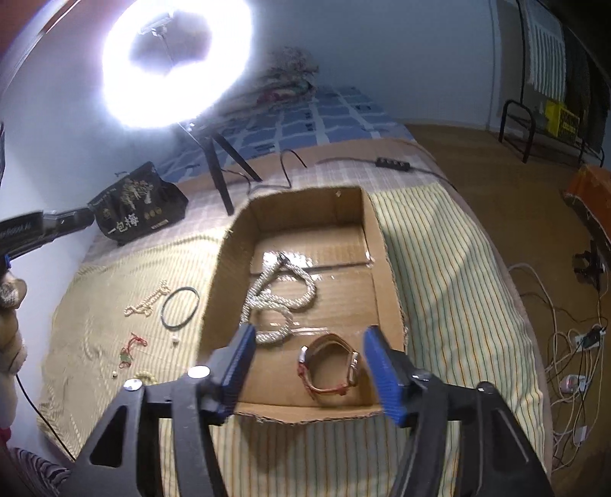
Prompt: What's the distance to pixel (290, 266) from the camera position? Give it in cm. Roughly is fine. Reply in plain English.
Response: The estimated depth of pixel (290, 266) from the camera is 29 cm.

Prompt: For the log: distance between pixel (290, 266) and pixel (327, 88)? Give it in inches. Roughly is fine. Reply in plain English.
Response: As the crow flies, pixel (290, 266) to pixel (327, 88) is 58 in.

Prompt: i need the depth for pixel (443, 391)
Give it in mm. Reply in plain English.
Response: Looking through the camera, pixel (443, 391) is about 62 mm away.

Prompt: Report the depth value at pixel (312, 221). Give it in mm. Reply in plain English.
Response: The distance from the camera to pixel (312, 221) is 336 mm.

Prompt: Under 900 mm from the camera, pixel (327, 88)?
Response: No

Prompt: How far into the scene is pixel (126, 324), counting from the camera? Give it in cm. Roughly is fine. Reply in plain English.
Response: From the viewpoint of this photo, pixel (126, 324) is 30 cm away.

